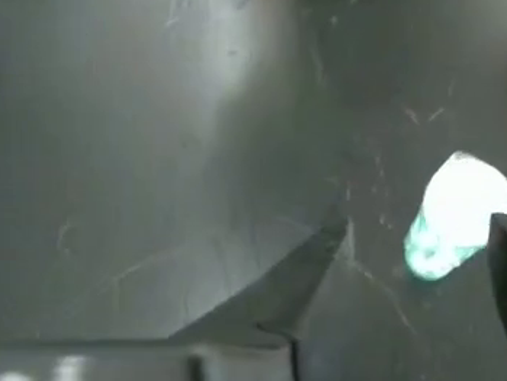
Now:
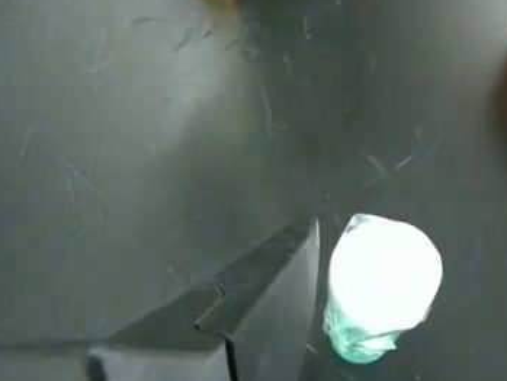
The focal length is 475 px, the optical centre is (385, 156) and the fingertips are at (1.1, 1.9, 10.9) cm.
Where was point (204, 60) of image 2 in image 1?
[261, 18]
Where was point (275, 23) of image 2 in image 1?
out of view
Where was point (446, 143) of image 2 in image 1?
[475, 99]
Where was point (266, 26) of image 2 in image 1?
out of view
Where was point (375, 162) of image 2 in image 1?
[411, 114]
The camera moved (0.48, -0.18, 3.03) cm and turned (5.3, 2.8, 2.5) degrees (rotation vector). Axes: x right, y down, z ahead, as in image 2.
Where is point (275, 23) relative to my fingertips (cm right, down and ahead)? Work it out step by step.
In image 1: out of view, so can't triangulate
Depth ≈ 23.0 cm
Right of the camera = (x - centre x) * depth / focal length = (275 - 385) * 23.0 / 475 = -5.3 cm
Down from the camera = (y - centre y) * depth / focal length = (23 - 156) * 23.0 / 475 = -6.4 cm
From the fingertips = (right, down, depth) - fingertips = (-5.3, -6.4, 23.0) - (1.1, 1.9, 10.9) = (-6.4, -8.3, 12.1) cm
Between the fingers? no
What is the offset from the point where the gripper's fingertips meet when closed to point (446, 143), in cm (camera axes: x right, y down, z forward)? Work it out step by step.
In image 1: (475, 99)
Lens distortion: small
Without the rotation = (475, 99) rotated by (-5.3, -2.8, -2.5) degrees = (449, 140)
Parallax in x = 449 - 446 = 3 px, too small to triangulate
Depth ≈ 20.6 cm
Right of the camera = (x - centre x) * depth / focal length = (446 - 385) * 20.6 / 475 = 2.6 cm
Down from the camera = (y - centre y) * depth / focal length = (143 - 156) * 20.6 / 475 = -0.6 cm
From the fingertips = (right, down, depth) - fingertips = (2.6, -0.6, 20.6) - (1.1, 1.9, 10.9) = (1.5, -2.5, 9.7) cm
Between the fingers? no
